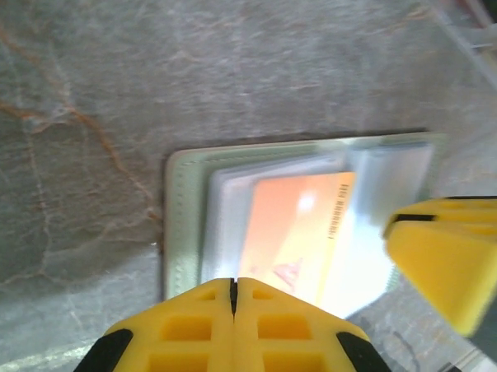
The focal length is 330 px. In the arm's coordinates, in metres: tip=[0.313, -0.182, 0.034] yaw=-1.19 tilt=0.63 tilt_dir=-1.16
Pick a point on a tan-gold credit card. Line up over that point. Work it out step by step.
Tan-gold credit card: pixel (299, 236)
Going straight down, the gripper lands at: (194, 254)
Offset right in the image ≈ 0.043 m
Offset up in the image ≈ -0.006 m, after correcting for the viewing angle (in raw pixels, the point is above the landing spot)
Image right, in the arm's axes = (cos(yaw), sin(yaw)) = (cos(-1.19), sin(-1.19)) = (0.372, -0.928)
Image up, in the arm's axes = (-sin(yaw), cos(yaw)) = (0.928, 0.372)
Move = offset right × image right + offset up × image up = 0.043 × (0.372, -0.928) + (-0.006) × (0.928, 0.372) = (0.010, -0.042) m
Target = tip + move = (0.313, -0.182) + (0.010, -0.042) = (0.323, -0.224) m
Length of the move = √(0.010² + (-0.042)²) = 0.043 m
Lined up already (within 0.02 m)? 0.043 ≥ 0.02, so no
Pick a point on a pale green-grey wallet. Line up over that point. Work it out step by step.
Pale green-grey wallet: pixel (182, 225)
Going straight down, the gripper lands at: (194, 254)
Offset right in the image ≈ -0.002 m
Offset up in the image ≈ 0.013 m
Image right, in the arm's axes = (cos(yaw), sin(yaw)) = (cos(-1.19), sin(-1.19)) = (0.372, -0.928)
Image up, in the arm's axes = (-sin(yaw), cos(yaw)) = (0.928, 0.372)
Move = offset right × image right + offset up × image up = -0.002 × (0.372, -0.928) + 0.013 × (0.928, 0.372) = (0.011, 0.007) m
Target = tip + move = (0.313, -0.182) + (0.011, 0.007) = (0.324, -0.175) m
Length of the move = √(0.011² + 0.007²) = 0.013 m
Lined up already (within 0.02 m)? 0.013 < 0.02, so yes
